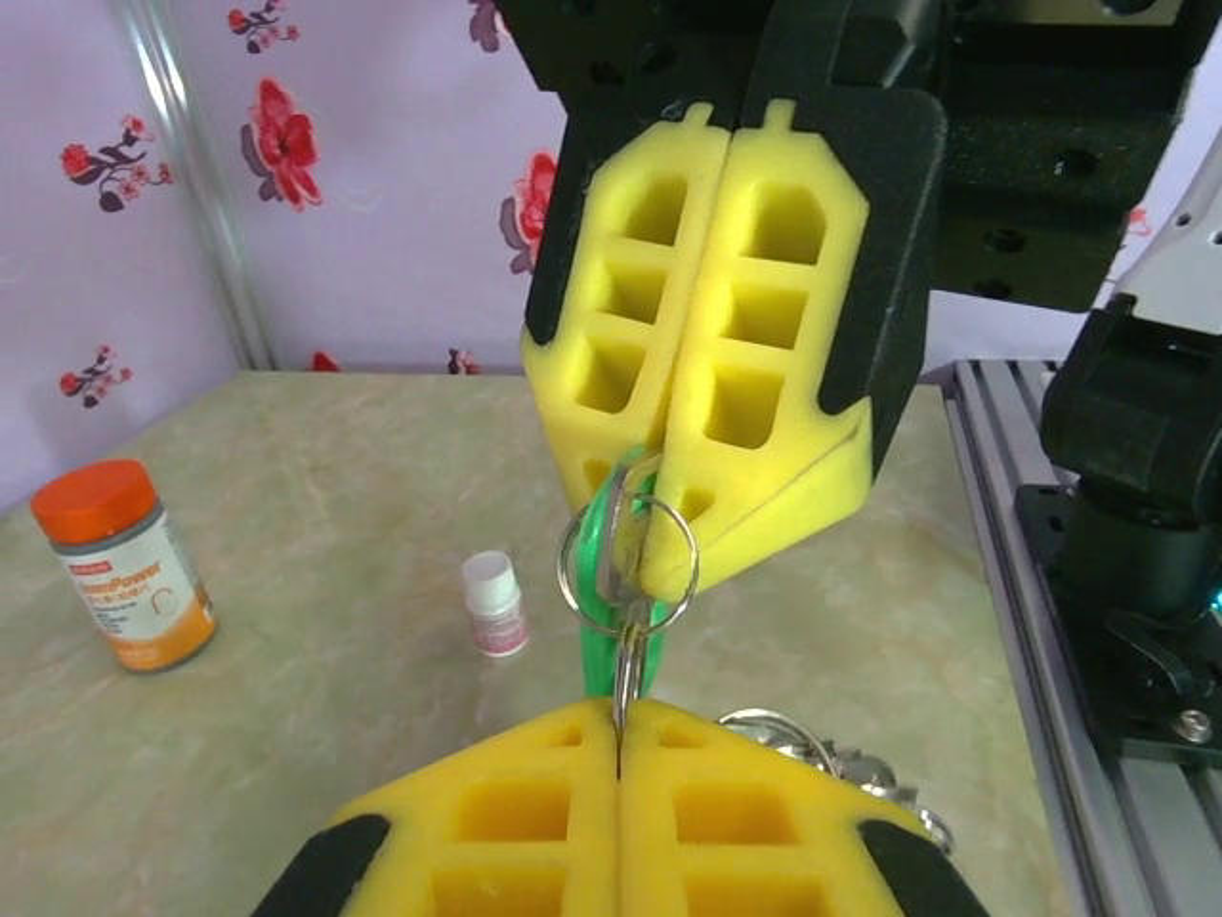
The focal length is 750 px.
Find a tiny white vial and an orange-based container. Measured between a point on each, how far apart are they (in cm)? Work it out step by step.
Tiny white vial: at (493, 597), depth ≈ 37.9 cm
Orange-based container: at (104, 520), depth ≈ 36.4 cm
Offset across the image ≈ 19.3 cm
Depth offset = 37.9 − 36.4 = 1.5 cm
Distance = √(offset across the image² + depth offset²) = √(19.3² + 1.5²) = 19.4 cm
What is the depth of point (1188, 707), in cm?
31.8
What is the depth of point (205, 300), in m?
0.789
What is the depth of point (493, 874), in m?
0.059
